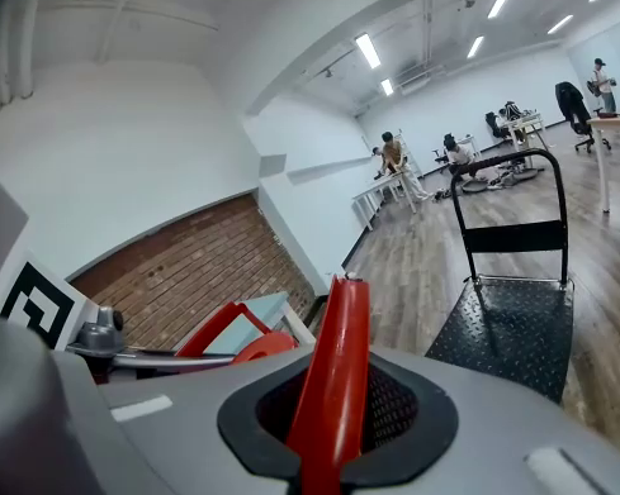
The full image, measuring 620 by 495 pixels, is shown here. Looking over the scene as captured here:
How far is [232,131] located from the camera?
5.242ft

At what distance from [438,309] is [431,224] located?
1.54 m

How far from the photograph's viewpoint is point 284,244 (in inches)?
75.95

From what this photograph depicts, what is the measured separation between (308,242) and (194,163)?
4.013ft

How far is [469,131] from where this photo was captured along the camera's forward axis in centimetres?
392.2

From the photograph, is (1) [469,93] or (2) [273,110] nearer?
(2) [273,110]

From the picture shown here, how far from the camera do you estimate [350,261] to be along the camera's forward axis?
2698mm

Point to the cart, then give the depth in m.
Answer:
[507, 328], 0.500 m

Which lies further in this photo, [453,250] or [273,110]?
[273,110]

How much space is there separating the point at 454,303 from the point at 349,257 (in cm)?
182.0

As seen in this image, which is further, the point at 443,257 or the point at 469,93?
the point at 469,93

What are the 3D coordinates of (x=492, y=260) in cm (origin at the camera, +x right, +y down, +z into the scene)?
(135.8, 9.3, 103.5)

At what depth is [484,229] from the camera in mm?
657

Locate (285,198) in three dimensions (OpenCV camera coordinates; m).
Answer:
(-0.249, -0.497, 1.905)

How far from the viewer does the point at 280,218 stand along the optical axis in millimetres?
1801

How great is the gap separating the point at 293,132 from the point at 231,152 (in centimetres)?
132.3

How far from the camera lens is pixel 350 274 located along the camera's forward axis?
89.40 inches

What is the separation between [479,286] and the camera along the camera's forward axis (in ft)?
2.56
